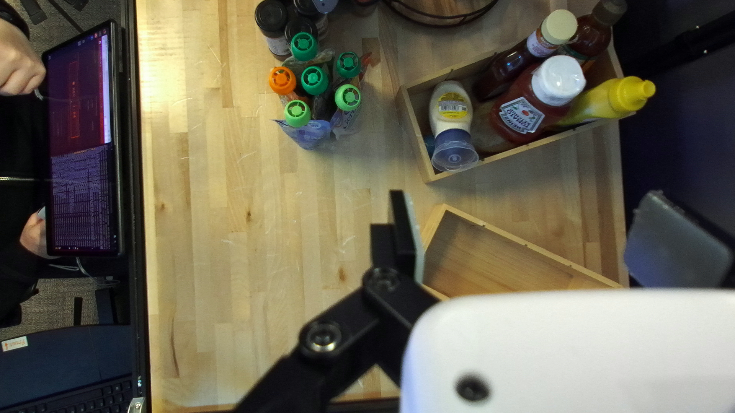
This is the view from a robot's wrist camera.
Operator: From where the camera stands, is point 490,136 or point 79,319 closer? Reply in plain English.
Robot: Going with point 490,136.
Operator: Tell me if the tablet at 81,146 is nearer to the camera than 40 in. Answer yes or no.
Robot: Yes.
Operator: What depth would a depth sensor at the camera report for point 452,374? Reply in plain English.
Robot: The depth is 2.6 in.
Operator: How far away does point 255,39 sit from the point where this was shot? Reply in plain English.
Robot: The depth is 25.1 in.
Operator: please estimate depth for point 198,395
Reply in plain English.
Robot: 24.5 in or so.
Operator: Would you say point 484,122 is behind point 535,43, depth-wise, from the camera's view? Answer yes or no.
Robot: Yes.
